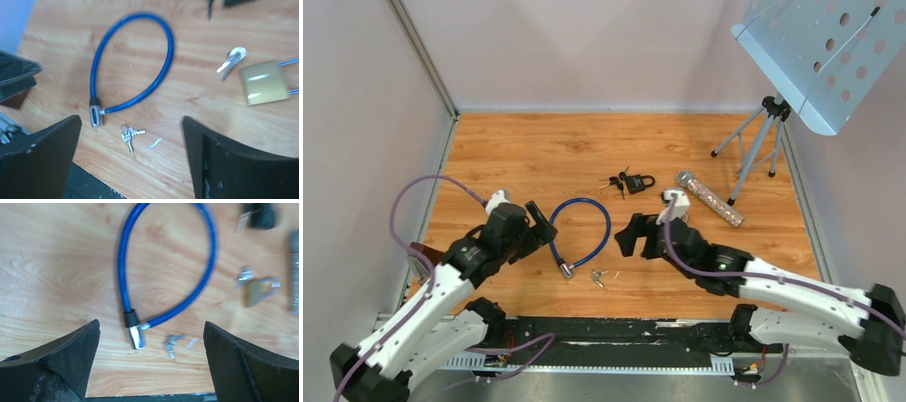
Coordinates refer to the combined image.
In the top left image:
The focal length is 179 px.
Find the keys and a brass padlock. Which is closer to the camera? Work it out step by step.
Keys: pixel (129, 134), depth ≈ 33.3 cm
Brass padlock: pixel (263, 83), depth ≈ 23.7 cm
Compare the depths: 23.7 < 33.3
Closer to the camera: brass padlock
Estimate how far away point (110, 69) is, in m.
0.387
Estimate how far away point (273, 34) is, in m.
0.257
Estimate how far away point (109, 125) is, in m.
0.363
